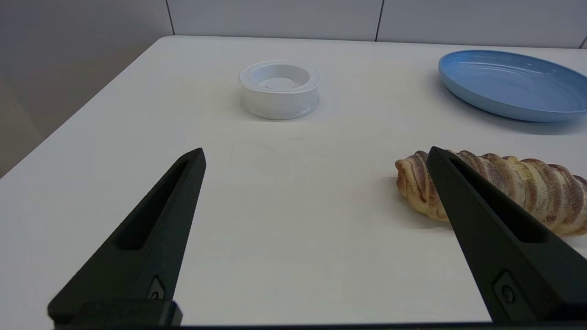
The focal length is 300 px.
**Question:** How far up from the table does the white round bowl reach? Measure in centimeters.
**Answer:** 3.5

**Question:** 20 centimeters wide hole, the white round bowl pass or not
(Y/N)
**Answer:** Y

